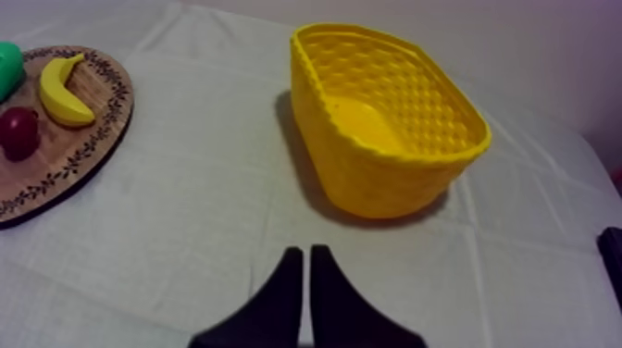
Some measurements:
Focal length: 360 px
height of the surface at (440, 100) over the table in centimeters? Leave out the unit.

8.0

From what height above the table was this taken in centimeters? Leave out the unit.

26.4

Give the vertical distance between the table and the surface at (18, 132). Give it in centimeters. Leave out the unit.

2.8

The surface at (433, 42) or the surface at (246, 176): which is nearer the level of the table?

surface at (246, 176)

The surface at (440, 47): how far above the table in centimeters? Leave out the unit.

4.8

